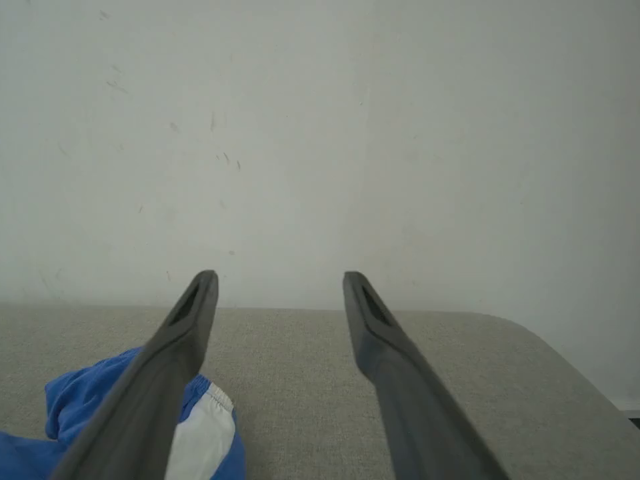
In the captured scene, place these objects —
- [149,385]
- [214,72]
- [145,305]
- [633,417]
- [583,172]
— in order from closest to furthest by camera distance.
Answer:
1. [149,385]
2. [214,72]
3. [583,172]
4. [145,305]
5. [633,417]

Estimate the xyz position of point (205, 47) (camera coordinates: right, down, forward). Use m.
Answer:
(-0.160, -0.271, 0.441)

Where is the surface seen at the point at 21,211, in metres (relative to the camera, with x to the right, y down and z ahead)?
(-0.529, -0.052, 0.518)

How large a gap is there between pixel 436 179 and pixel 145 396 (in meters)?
0.516

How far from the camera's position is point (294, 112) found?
47.8cm

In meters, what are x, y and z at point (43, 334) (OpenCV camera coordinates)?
(-0.347, 0.119, 0.370)

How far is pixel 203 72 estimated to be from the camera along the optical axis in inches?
17.83

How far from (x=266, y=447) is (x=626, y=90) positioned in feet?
2.088

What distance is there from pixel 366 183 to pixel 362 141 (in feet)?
0.212

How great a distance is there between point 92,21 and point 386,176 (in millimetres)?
482

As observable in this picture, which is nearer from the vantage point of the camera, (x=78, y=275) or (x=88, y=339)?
(x=88, y=339)

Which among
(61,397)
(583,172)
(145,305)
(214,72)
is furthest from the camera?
(145,305)

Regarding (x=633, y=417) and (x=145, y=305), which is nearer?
(x=145, y=305)

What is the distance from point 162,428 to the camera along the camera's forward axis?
0.219 ft

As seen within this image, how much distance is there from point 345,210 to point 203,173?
0.235 m

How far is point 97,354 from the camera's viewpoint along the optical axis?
0.338 metres

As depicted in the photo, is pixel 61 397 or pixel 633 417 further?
pixel 633 417

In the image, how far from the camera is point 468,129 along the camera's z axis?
0.495 meters

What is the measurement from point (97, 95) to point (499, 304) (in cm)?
73.7

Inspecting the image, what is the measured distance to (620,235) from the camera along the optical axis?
55.6 cm

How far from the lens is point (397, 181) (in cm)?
52.0

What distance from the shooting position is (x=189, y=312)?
0.088m

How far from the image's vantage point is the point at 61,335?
36.8cm
